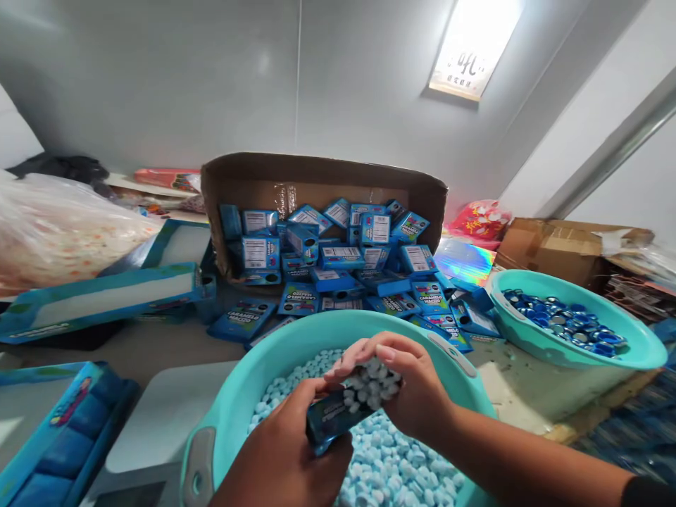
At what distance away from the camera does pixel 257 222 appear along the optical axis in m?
0.546

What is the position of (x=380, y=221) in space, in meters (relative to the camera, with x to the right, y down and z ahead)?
(0.110, -0.107, 0.555)

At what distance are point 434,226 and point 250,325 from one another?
20.14 inches

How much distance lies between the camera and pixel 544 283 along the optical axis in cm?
55.7

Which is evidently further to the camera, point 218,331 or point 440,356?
point 218,331

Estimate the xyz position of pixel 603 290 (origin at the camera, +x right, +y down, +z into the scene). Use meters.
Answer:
(1.434, 0.262, 1.067)

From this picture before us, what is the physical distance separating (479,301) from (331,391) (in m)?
0.416

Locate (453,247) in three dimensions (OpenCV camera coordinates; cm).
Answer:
(46.4, -3.4, 84.7)

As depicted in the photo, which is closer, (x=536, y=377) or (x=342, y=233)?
(x=536, y=377)

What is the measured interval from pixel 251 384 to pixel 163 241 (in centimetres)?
39.5

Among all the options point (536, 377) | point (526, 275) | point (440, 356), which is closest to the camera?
point (440, 356)

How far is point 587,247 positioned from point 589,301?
0.846 metres

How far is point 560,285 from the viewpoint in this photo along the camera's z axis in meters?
0.536

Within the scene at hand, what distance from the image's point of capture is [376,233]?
0.560m

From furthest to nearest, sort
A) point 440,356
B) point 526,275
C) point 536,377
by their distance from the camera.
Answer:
1. point 526,275
2. point 536,377
3. point 440,356

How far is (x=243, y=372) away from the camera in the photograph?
0.889 feet

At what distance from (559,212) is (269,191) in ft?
6.234

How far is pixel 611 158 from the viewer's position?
1047 mm

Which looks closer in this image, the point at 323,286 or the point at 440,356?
the point at 440,356

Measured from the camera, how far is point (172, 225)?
0.483 meters

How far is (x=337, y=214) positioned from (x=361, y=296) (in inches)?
11.70

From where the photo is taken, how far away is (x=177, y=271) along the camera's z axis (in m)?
0.418

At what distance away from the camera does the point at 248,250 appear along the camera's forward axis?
0.496 metres
